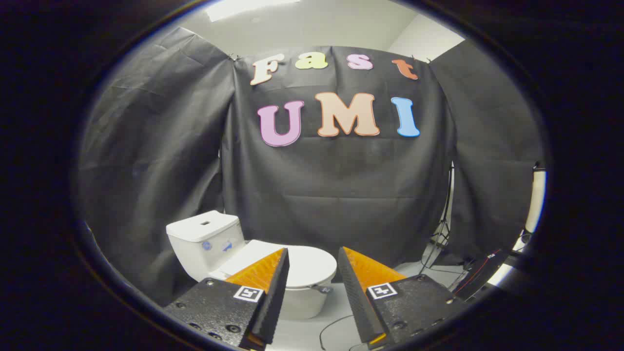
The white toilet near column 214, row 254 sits 17.9in from the camera.
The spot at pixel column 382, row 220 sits 31.1in from the camera.
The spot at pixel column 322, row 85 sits 33.1in from the camera.
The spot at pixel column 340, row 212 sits 32.3in from the camera.
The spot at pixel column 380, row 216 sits 31.2in from the camera.
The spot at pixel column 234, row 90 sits 36.7in from the camera.
